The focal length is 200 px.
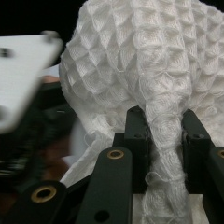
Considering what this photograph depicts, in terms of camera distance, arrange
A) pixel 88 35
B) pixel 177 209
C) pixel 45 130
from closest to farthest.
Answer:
pixel 177 209 < pixel 88 35 < pixel 45 130

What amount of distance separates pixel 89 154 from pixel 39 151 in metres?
0.038

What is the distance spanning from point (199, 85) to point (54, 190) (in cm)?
8.9

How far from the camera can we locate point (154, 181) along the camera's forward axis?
78 mm

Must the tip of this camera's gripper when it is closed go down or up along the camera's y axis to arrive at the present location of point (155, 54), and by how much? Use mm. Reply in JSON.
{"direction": "up", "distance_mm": 31}

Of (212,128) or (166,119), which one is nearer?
(166,119)

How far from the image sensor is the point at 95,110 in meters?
0.120

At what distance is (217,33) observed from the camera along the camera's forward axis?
0.367 ft

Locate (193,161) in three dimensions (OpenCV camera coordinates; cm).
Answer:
(3.1, 1.9, 7.4)

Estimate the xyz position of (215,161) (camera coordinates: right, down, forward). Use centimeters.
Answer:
(3.4, 1.6, 6.3)

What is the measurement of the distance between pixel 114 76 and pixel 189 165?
0.176 ft

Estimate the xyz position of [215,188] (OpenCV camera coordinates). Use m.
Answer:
(0.035, 0.026, 0.065)

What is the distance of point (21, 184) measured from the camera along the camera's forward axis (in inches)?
4.60

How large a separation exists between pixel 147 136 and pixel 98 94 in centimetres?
4.0

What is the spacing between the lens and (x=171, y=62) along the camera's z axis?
0.286ft

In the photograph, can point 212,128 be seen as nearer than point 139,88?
No

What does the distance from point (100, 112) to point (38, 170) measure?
0.050 m

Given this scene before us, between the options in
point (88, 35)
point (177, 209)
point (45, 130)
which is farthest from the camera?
point (45, 130)

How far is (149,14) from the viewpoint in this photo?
90mm

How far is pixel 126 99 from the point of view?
104 mm

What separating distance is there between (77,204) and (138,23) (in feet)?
0.246

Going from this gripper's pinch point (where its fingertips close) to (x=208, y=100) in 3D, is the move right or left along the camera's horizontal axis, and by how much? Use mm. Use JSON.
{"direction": "right", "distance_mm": 33}

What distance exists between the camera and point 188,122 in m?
0.083

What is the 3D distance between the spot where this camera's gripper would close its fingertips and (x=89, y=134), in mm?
39

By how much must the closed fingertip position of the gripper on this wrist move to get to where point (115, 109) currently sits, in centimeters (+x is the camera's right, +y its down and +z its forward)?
(-2.4, -0.8, 0.2)

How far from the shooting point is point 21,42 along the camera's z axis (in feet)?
0.326

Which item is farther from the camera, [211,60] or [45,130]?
[45,130]
